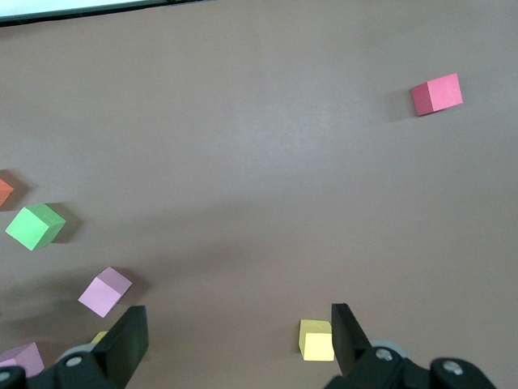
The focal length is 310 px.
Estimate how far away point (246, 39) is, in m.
0.631
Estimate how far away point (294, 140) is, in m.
0.653
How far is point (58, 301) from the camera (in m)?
0.658
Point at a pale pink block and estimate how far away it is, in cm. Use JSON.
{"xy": [24, 356], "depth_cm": 63.3}
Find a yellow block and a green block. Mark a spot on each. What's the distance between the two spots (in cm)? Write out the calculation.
Yellow block: pixel (316, 340), depth ≈ 63.3 cm
Green block: pixel (35, 227), depth ≈ 58.3 cm
Difference across the image ≈ 58.6 cm
Depth difference = 63.3 - 58.3 = 5.0 cm
Straight-line distance = √(difference across the image² + depth difference²) = √(58.6² + 5.0²) = 58.8 cm
